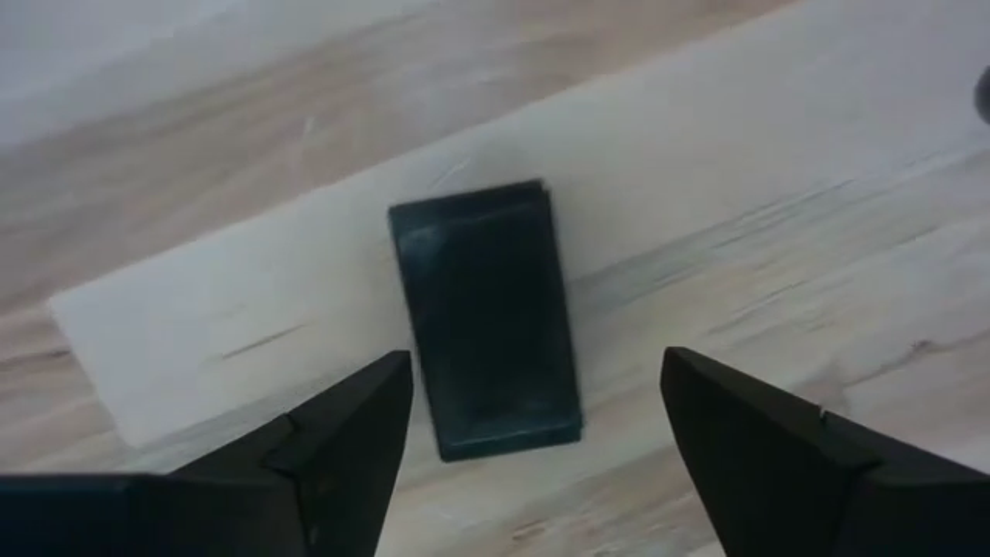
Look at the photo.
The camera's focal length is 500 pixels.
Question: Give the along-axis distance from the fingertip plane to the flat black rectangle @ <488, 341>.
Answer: 0.6 cm

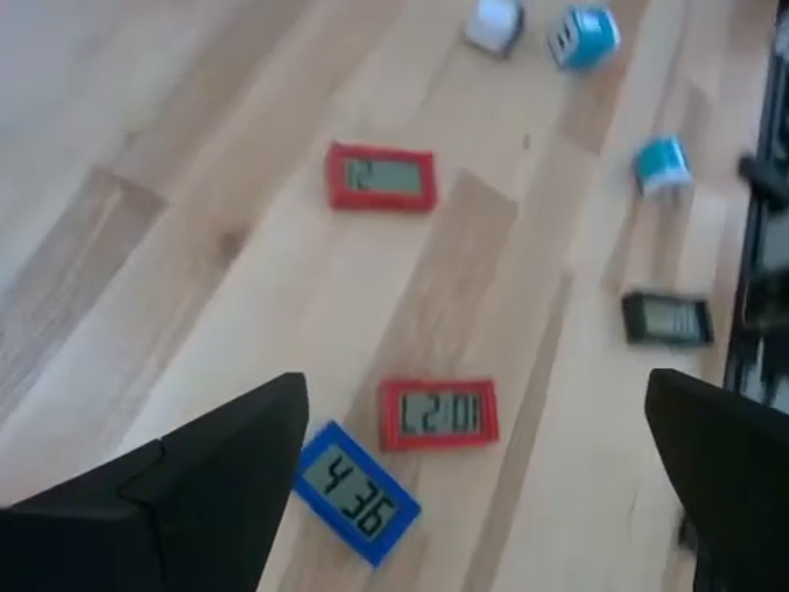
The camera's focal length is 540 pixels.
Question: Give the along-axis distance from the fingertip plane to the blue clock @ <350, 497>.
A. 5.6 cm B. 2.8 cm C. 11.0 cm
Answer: C

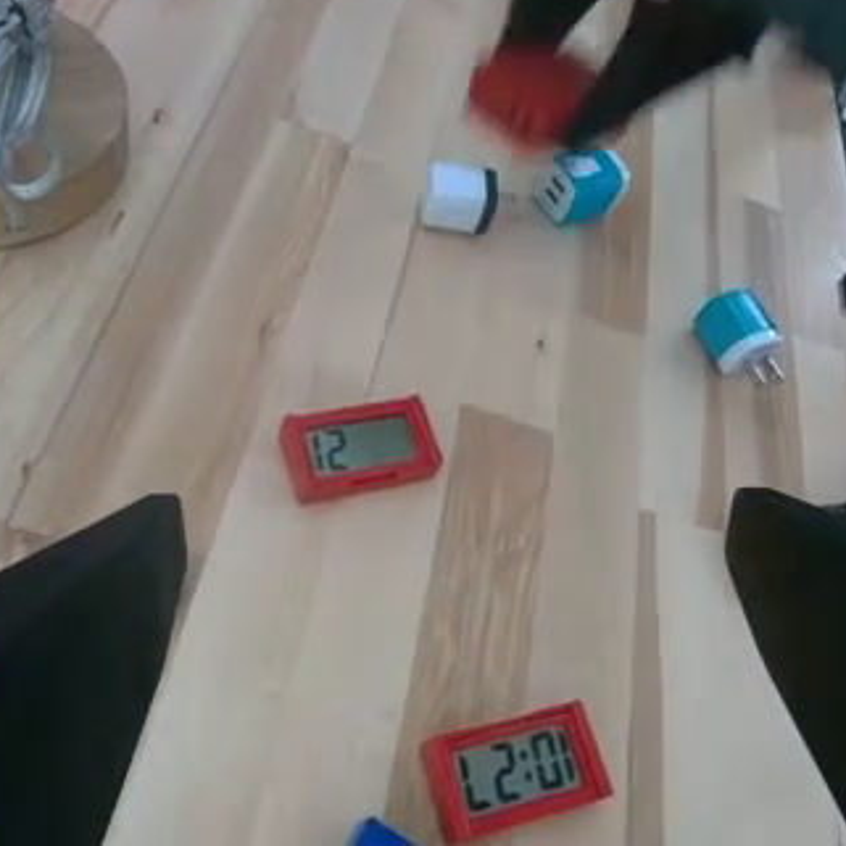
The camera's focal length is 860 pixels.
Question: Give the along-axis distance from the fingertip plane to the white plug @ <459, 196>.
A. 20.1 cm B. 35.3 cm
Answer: B

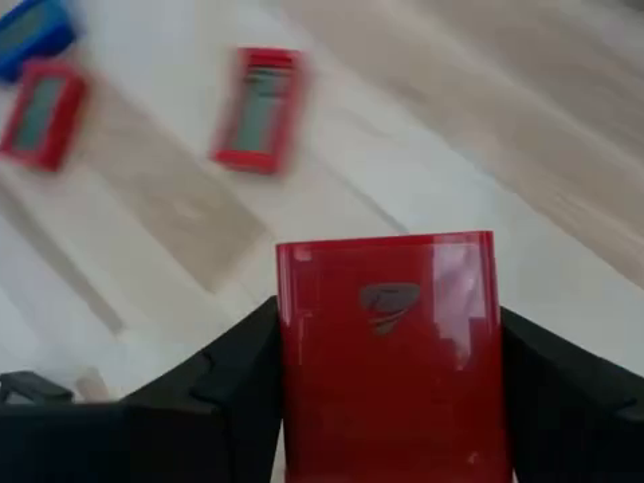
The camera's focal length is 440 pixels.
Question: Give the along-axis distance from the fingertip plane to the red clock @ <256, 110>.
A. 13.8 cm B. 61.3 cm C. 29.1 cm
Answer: A

